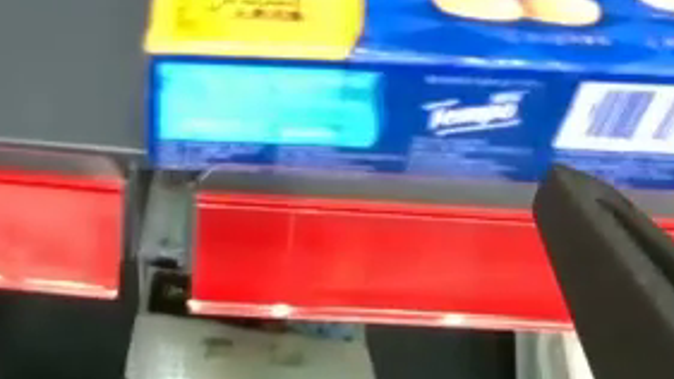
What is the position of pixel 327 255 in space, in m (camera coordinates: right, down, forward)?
(-0.004, 0.021, 0.248)

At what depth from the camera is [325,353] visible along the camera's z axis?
17.12 inches

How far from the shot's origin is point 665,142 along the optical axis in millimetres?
252

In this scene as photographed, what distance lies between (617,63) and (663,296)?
0.138 m

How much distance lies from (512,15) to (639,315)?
14.3 centimetres

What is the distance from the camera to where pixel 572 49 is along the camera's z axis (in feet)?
0.752

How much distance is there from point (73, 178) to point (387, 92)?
0.096 meters

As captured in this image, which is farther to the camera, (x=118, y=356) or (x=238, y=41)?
(x=118, y=356)

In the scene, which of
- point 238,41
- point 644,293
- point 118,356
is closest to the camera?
point 644,293

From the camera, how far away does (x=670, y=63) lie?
23.4 centimetres

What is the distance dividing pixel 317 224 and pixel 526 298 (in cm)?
7.5

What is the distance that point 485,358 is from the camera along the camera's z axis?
0.687 meters

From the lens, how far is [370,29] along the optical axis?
217 mm

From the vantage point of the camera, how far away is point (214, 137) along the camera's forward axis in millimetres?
220

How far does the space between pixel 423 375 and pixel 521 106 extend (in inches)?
18.49

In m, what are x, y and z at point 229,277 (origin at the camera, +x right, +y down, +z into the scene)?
(-0.034, 0.027, 0.244)

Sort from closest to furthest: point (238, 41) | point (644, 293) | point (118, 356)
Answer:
1. point (644, 293)
2. point (238, 41)
3. point (118, 356)

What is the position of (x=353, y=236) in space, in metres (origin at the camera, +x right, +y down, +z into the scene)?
(0.004, 0.014, 0.247)

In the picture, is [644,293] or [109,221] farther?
[109,221]

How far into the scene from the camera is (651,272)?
108 millimetres

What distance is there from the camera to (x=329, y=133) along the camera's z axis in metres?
0.226

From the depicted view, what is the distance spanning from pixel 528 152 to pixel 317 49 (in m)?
0.074
